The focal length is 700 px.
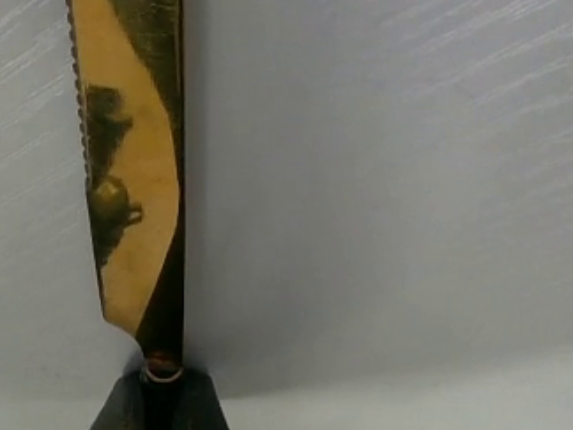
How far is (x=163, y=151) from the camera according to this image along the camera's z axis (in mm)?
100

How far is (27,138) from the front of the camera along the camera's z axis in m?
0.10

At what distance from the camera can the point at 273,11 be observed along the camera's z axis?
3.72 inches

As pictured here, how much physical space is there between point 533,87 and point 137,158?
58 mm

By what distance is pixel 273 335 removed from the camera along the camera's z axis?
0.14 metres

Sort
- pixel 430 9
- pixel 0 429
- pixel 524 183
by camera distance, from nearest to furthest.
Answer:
pixel 430 9 < pixel 524 183 < pixel 0 429

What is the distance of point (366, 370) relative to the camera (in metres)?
0.15

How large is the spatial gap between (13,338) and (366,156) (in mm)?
75

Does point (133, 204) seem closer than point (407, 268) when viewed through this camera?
Yes

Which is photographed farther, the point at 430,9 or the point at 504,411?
the point at 504,411

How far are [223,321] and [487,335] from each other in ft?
0.17

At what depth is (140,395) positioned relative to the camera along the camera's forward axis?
12.4 cm

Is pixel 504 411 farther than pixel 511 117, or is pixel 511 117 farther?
pixel 504 411

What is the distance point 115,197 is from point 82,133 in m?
0.01

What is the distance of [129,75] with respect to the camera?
3.60 inches

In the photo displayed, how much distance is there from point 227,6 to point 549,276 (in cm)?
7.9

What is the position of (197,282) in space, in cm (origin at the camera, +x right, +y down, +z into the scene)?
(-1.6, 1.2, 12.5)

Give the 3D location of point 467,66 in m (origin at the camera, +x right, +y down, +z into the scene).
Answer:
(0.025, -0.020, 0.104)

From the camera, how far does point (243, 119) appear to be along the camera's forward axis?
10.4 centimetres

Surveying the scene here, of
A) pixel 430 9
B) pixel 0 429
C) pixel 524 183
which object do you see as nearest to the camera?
pixel 430 9

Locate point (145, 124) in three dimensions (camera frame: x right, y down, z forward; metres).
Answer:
(-0.019, -0.012, 0.097)

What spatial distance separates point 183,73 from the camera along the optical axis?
94mm
